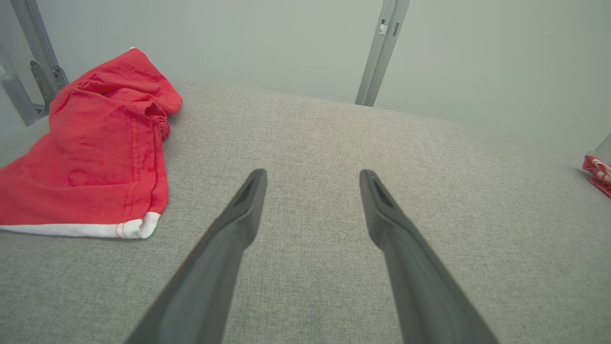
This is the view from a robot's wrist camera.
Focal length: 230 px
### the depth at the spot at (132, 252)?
About 16.8 centimeters

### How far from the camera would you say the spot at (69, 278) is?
About 14.9 centimeters

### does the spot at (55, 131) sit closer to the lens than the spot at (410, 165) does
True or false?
True

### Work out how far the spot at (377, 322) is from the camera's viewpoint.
About 16.0 centimeters

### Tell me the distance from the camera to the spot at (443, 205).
About 24.9 centimeters

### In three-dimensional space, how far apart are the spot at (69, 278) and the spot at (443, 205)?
About 32.9 centimeters

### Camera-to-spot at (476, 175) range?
About 30.3 centimeters

